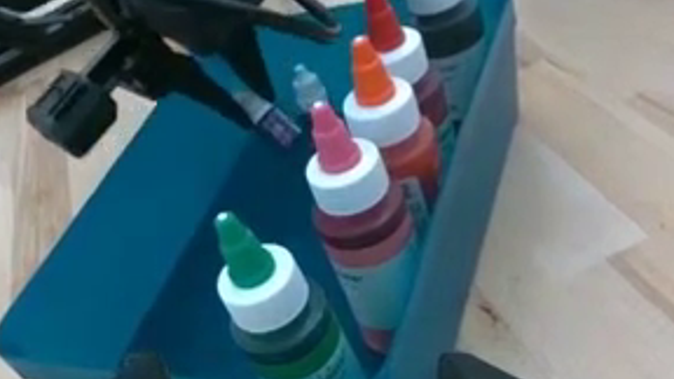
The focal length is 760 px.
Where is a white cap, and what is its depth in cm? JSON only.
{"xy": [265, 305], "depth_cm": 24.2}
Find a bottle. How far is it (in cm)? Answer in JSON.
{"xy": [363, 223], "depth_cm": 27.3}
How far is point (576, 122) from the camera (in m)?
0.384
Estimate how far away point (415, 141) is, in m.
0.292
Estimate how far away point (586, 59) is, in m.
0.417
